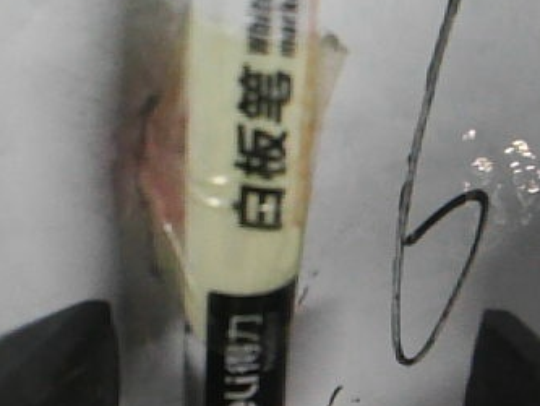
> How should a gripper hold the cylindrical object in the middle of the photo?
Grip it gently but firmly around the middle of its barrel so it doesn't slip or roll.
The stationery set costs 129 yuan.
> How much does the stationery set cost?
129 yuan
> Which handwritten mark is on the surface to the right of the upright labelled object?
A handwritten black mark that looks like the number 6 is on the surface to its right.
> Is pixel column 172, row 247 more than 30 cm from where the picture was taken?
nope
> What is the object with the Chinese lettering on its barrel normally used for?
Writing on a whiteboard
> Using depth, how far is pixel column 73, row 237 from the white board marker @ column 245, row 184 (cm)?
3.9 cm
